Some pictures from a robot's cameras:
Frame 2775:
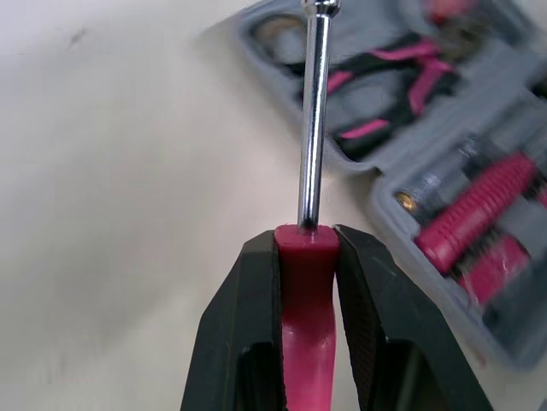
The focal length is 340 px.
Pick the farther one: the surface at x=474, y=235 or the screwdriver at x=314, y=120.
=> It's the surface at x=474, y=235.
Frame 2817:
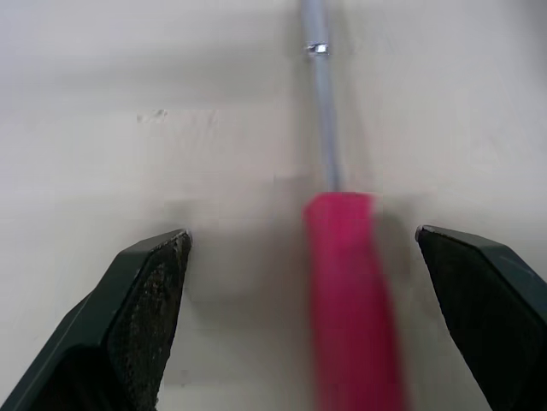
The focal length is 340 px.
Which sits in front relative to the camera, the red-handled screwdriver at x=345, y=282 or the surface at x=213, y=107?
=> The red-handled screwdriver at x=345, y=282 is nearer.
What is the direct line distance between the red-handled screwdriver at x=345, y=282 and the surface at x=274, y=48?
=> 0.088m
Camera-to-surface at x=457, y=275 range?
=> 0.080m or so.
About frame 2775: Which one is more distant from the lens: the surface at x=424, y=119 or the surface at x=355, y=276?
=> The surface at x=424, y=119 is further away.
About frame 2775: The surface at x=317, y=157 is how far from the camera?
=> It's about 0.090m away.
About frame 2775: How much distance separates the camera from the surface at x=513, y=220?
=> About 0.185m.
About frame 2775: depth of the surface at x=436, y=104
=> Its depth is about 0.205m.
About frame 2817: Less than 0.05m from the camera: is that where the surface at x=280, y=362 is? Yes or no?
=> no
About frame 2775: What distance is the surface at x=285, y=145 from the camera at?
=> Maybe 0.199m.
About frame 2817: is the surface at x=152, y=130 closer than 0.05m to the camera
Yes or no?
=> no
